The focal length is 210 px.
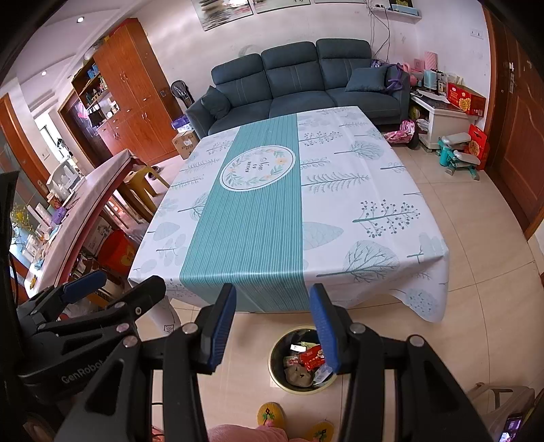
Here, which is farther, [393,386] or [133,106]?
[133,106]

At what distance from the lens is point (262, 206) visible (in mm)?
412

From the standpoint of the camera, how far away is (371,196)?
1.159 ft

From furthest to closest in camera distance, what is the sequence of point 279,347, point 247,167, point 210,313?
1. point 279,347
2. point 247,167
3. point 210,313

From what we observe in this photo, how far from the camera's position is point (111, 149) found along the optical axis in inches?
93.62

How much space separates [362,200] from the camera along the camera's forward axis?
1.158 ft

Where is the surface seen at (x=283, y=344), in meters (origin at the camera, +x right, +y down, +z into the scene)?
(0.038, 0.386, 0.657)

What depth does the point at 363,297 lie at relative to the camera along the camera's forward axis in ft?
1.18

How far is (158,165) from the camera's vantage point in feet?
8.42

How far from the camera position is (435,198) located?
104.6 cm

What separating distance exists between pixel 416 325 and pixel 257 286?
806 millimetres

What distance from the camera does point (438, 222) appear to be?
94.2 cm

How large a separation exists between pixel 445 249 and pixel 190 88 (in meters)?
2.91

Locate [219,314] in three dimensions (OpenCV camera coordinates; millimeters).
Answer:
(-26, 40, 96)

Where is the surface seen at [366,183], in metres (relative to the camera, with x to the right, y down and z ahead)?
(0.188, -0.102, 0.377)

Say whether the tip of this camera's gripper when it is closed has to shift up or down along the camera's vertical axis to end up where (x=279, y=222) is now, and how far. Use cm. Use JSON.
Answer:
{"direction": "up", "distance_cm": 5.8}

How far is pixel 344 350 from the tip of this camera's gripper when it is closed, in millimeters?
63

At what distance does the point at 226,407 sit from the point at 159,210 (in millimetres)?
871

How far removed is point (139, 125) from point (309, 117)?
8.707ft

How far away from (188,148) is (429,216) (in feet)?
8.30

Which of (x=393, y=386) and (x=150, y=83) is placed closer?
(x=393, y=386)

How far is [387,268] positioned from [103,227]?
6.739 ft

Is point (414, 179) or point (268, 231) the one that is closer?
point (268, 231)

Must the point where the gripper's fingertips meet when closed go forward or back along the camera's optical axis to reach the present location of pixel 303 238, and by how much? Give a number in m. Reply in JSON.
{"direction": "forward", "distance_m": 0.208}

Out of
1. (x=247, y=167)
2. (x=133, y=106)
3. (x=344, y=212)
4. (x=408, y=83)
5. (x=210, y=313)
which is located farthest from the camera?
(x=133, y=106)

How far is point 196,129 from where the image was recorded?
5.522ft

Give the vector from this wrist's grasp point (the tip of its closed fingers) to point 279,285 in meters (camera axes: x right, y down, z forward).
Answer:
(0.010, 0.046, 0.199)
